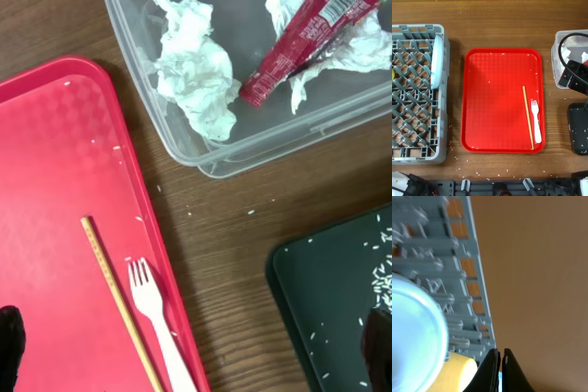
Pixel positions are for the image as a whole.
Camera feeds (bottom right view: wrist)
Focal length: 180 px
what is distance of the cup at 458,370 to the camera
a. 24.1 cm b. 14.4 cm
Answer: a.
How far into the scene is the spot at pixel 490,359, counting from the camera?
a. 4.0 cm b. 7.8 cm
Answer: b.
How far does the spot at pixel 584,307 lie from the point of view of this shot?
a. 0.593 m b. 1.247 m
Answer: a.
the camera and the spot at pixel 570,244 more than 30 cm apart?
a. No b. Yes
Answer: b.
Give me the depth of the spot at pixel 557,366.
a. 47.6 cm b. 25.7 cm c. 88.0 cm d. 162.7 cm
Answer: c.
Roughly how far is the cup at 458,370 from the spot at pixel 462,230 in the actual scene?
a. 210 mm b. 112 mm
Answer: a.
